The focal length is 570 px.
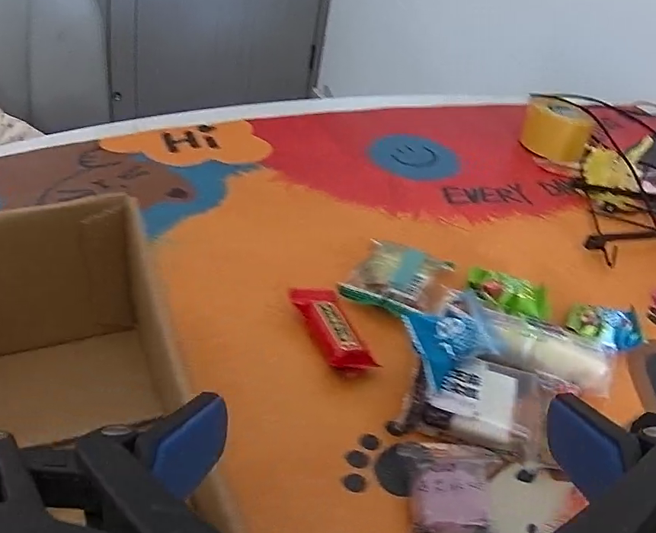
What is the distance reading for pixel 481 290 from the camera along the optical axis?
382 millimetres

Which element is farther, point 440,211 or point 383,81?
point 383,81

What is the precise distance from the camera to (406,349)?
36.2 centimetres

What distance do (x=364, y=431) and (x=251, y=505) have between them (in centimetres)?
7.9

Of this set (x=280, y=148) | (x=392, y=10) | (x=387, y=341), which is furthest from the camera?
(x=392, y=10)

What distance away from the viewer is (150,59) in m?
1.87

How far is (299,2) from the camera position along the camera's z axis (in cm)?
195.4

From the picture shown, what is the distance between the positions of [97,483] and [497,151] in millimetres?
584

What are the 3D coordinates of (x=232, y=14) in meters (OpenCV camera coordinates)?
(-0.361, -0.901, 1.879)

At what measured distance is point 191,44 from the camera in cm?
189.6

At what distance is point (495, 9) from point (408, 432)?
3.859ft

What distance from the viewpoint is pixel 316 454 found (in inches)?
11.68

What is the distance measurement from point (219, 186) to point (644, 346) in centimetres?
37.4

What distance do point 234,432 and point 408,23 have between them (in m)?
1.50

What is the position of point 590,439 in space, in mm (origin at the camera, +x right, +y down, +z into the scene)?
(56, 38, 109)

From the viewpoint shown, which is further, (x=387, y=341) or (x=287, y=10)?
(x=287, y=10)

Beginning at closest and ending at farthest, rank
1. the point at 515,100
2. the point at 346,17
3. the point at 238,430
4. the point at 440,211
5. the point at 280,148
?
the point at 238,430 → the point at 440,211 → the point at 280,148 → the point at 515,100 → the point at 346,17

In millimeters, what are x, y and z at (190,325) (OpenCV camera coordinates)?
(-89, 38, 357)

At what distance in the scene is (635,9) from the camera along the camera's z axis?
0.84m

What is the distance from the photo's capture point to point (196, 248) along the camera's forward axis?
41.4cm

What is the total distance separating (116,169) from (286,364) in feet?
0.86

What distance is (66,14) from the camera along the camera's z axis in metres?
0.81
